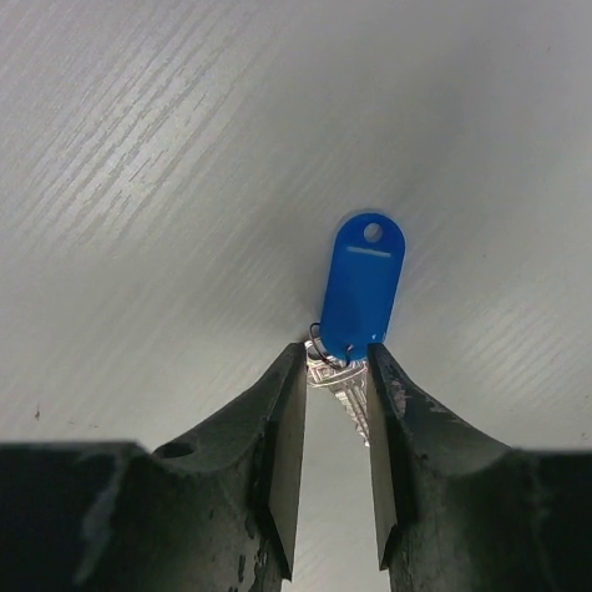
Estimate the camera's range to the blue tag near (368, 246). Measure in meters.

0.148 meters.

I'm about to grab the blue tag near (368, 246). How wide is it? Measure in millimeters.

21 millimeters.

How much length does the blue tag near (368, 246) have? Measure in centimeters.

4.8 centimeters.

